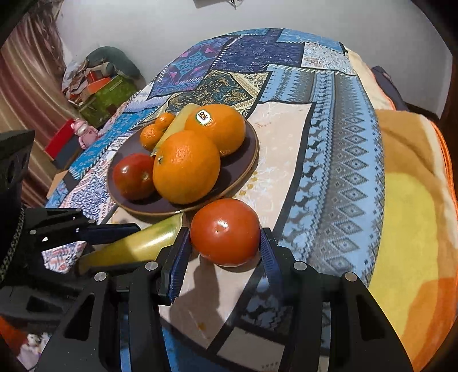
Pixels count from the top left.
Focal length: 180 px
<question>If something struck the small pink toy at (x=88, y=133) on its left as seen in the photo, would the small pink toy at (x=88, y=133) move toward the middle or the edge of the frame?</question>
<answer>the middle</answer>
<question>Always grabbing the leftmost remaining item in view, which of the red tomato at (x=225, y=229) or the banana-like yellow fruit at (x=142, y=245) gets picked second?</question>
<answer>the red tomato</answer>
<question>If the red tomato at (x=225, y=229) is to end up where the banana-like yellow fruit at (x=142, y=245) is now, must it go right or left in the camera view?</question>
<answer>left</answer>
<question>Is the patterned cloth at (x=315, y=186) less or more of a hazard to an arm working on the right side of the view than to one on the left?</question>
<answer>more</answer>
